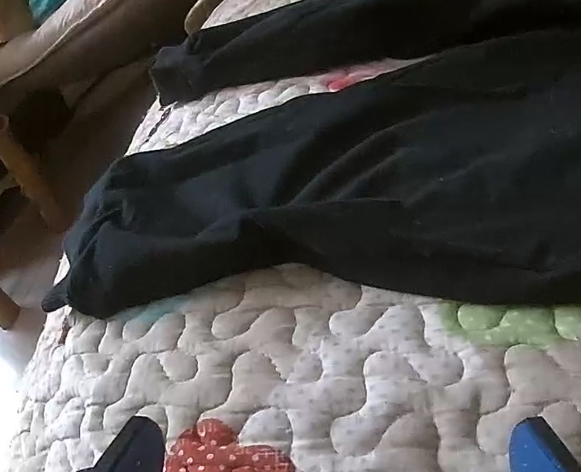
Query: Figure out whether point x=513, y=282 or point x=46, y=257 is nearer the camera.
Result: point x=513, y=282
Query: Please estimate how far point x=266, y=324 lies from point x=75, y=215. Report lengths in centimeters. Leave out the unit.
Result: 92.8
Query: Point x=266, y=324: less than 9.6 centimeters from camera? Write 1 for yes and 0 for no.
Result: 0
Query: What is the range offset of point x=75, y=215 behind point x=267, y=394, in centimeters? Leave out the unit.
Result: 81.0
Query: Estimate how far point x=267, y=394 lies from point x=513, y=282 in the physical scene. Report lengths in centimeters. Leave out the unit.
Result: 9.4
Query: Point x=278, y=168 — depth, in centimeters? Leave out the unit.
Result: 22.2
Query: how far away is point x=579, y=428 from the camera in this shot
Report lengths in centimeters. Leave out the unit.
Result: 10.9
